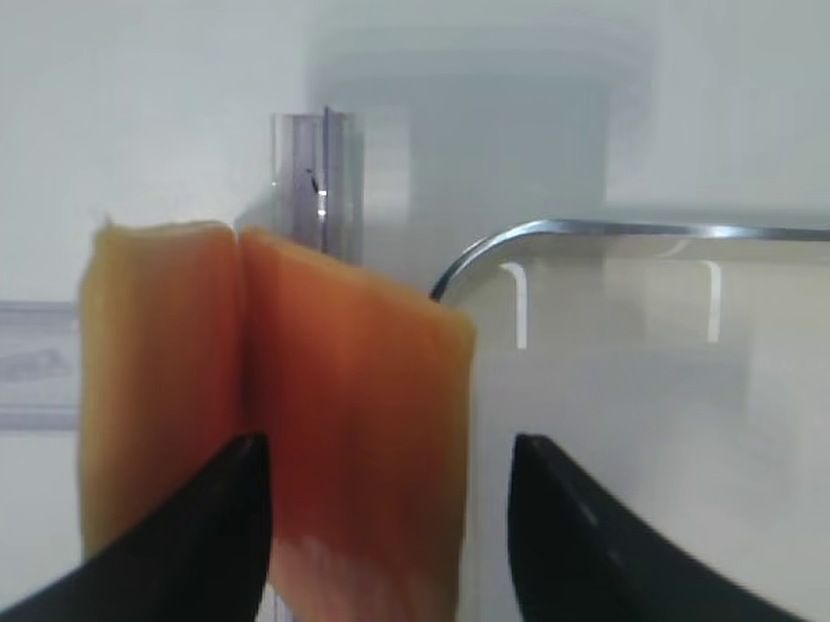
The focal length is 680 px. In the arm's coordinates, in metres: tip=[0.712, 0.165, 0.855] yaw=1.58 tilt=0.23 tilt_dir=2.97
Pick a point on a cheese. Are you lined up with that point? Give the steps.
Cheese: pixel (357, 445)
Where the gripper would land: (391, 461)
Gap right in the picture ≈ -0.006 m
Gap up in the picture ≈ 0.004 m
Picture right, in the arm's axes = (cos(yaw), sin(yaw)) = (cos(1.58), sin(1.58)) = (-0.009, 1.000)
Picture up, in the arm's axes = (-sin(yaw), cos(yaw)) = (-1.000, -0.009)
Move = gap right * picture right + gap up * picture up = -0.006 * (-0.009, 1.000) + 0.004 * (-1.000, -0.009) = (-0.004, -0.006) m
Goal = tip + move = (0.712, 0.165) + (-0.004, -0.006) = (0.708, 0.159) m
Distance to move = sqrt((-0.004)^2 + (-0.006)^2) = 0.007 m
Lined up (within 0.02 m)? 0.007 < 0.02, so yes
